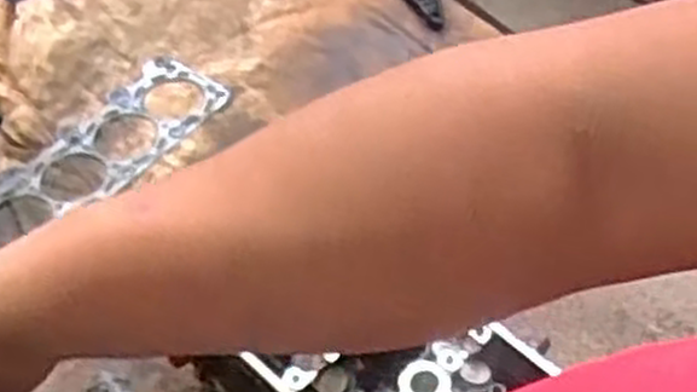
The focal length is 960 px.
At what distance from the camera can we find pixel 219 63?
1189 millimetres

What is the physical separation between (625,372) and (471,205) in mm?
295

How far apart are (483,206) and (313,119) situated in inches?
2.68

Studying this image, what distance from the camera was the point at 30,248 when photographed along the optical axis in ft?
1.166

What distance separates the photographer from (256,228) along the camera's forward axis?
32.3 cm

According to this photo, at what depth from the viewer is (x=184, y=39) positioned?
48.30 inches

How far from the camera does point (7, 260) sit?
1.175 feet

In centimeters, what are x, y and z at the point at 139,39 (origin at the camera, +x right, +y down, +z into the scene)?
(-26.2, -19.7, 124.1)

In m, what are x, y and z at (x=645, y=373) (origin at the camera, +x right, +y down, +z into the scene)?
(0.171, 0.102, 0.541)

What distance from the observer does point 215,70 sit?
1182 mm

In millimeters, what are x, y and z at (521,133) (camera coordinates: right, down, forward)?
(53, -19, 292)

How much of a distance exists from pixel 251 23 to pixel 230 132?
0.193m

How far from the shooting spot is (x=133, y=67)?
1.201 m

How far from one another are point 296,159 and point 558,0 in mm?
1023

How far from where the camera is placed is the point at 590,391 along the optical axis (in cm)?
55.0

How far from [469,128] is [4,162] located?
3.004 feet

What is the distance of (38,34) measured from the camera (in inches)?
48.44
